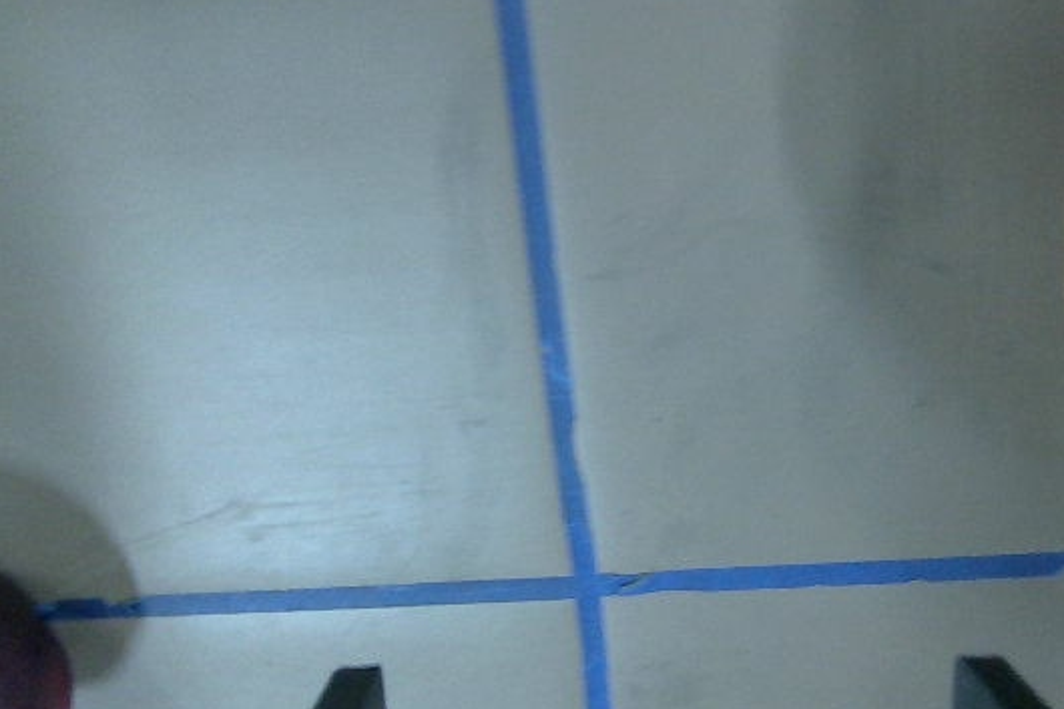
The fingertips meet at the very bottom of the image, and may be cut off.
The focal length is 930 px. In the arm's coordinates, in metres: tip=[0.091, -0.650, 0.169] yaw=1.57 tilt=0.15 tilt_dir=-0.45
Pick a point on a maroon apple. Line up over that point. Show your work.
Maroon apple: at (9, 663)
Spot straight below the gripper: (659, 394)
Error right in the image ≈ -0.234 m
Error up in the image ≈ -0.091 m
Image right, in the arm's axes = (cos(yaw), sin(yaw)) = (cos(1.57), sin(1.57)) = (0.001, 1.000)
Image up, in the arm's axes = (-sin(yaw), cos(yaw)) = (-1.000, 0.001)
Move = error right · image right + error up · image up = -0.234 · (0.001, 1.000) + (-0.091) · (-1.000, 0.001) = (0.091, -0.234) m
Target = tip + move = (0.091, -0.650) + (0.091, -0.234) = (0.182, -0.884) m
Distance to move = √(0.091² + (-0.234)²) = 0.251 m
Lined up before moving (within 0.02 m)? 0.251 ≥ 0.02, so no
